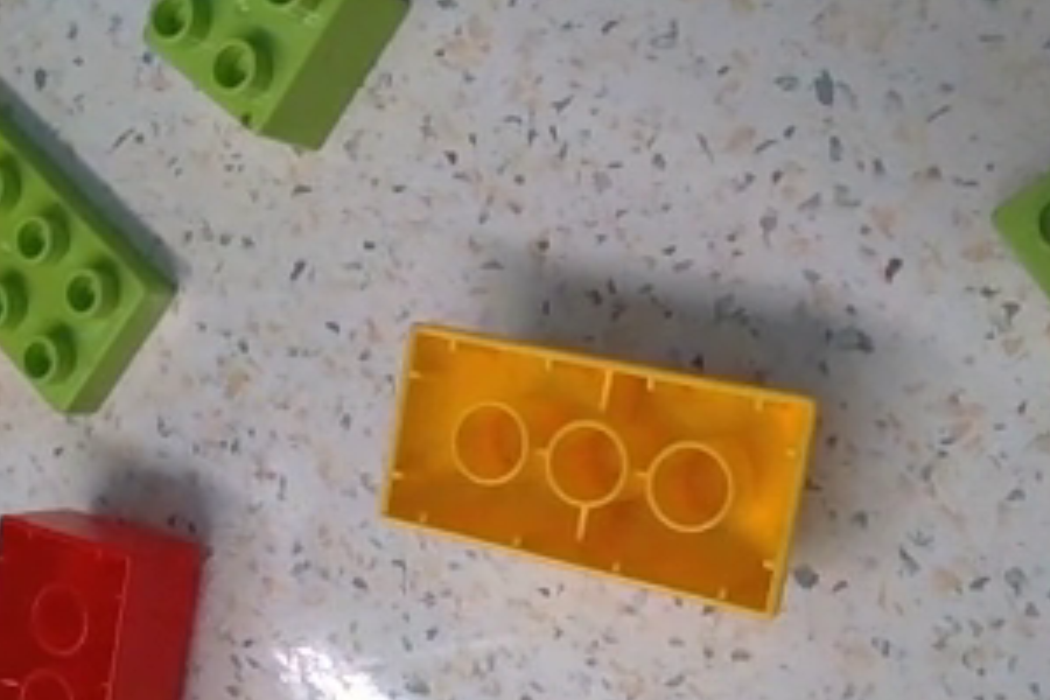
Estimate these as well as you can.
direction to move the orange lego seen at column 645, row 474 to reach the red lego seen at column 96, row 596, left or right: left
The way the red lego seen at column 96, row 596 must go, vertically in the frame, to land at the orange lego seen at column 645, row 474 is up.
